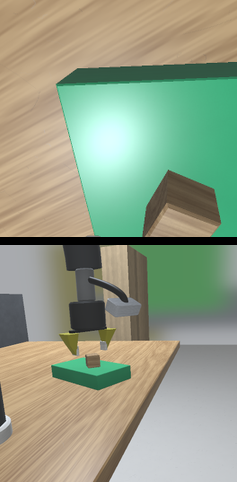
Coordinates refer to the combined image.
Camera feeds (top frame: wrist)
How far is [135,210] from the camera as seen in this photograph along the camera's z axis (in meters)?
0.158

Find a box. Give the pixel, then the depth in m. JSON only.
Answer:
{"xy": [182, 138], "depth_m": 0.133}

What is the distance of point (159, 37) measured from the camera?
0.147 m

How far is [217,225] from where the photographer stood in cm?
11.6

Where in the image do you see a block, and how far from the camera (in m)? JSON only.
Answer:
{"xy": [180, 215], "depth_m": 0.117}

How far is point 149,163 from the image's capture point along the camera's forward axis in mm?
143

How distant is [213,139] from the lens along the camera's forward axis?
130 mm

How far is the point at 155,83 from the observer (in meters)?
0.124

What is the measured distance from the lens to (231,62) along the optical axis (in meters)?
0.142

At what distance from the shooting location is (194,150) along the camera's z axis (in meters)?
0.135
